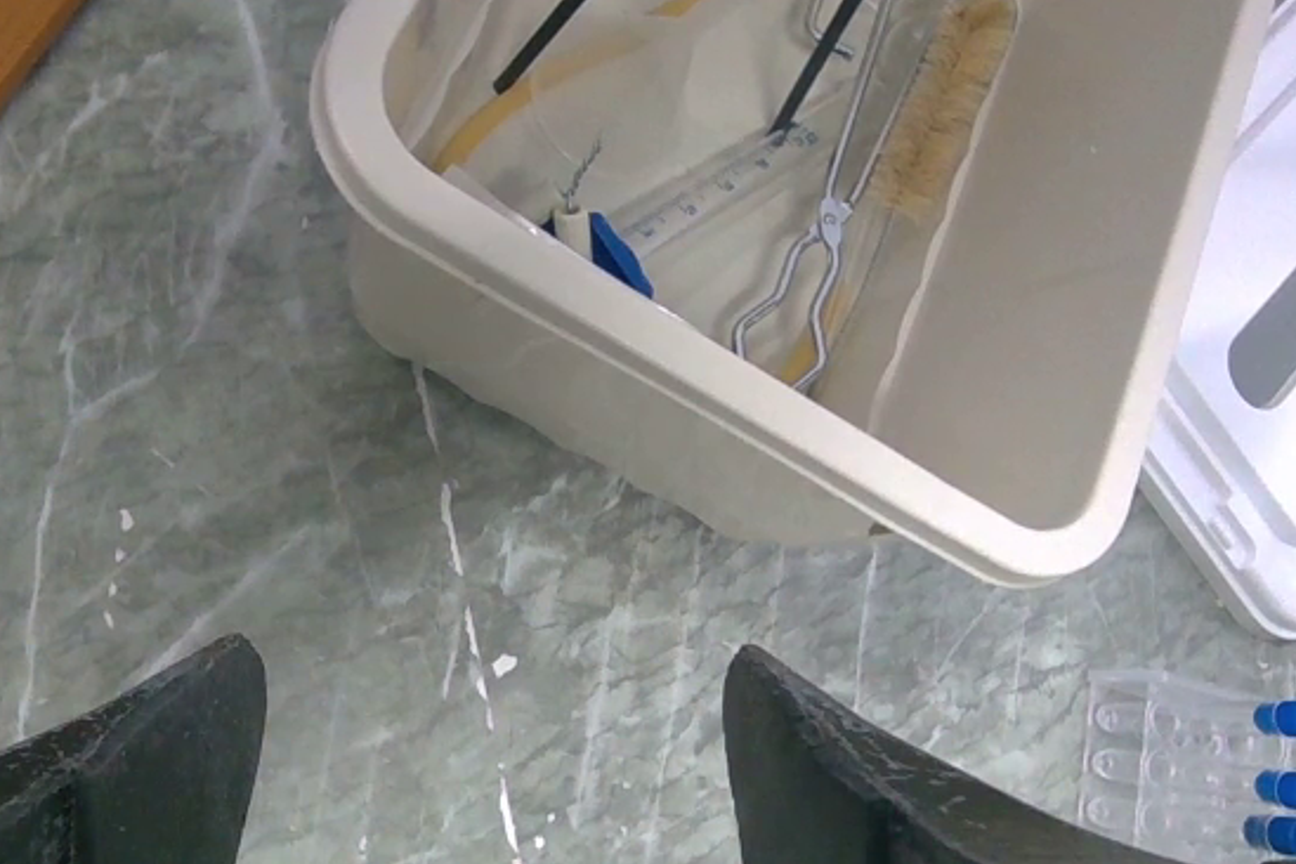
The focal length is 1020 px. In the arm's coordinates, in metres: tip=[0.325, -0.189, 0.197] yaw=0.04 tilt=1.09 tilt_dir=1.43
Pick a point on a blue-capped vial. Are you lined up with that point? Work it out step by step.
Blue-capped vial: pixel (1290, 789)
Where the gripper would land if lowered vertically: (320, 685)
Error right in the image ≈ 0.310 m
Error up in the image ≈ -0.030 m
Image right, in the arm's axes = (cos(yaw), sin(yaw)) = (cos(0.04), sin(0.04)) = (0.999, 0.040)
Image up, in the arm's axes = (-sin(yaw), cos(yaw)) = (-0.040, 0.999)
Move = error right × image right + error up × image up = 0.310 × (0.999, 0.040) + (-0.030) × (-0.040, 0.999) = (0.311, -0.018) m
Goal = tip + move = (0.325, -0.189) + (0.311, -0.018) = (0.636, -0.207) m
Length of the move = √(0.311² + (-0.018)²) = 0.312 m
Lined up (within 0.02 m)? 0.312 ≥ 0.02, so no
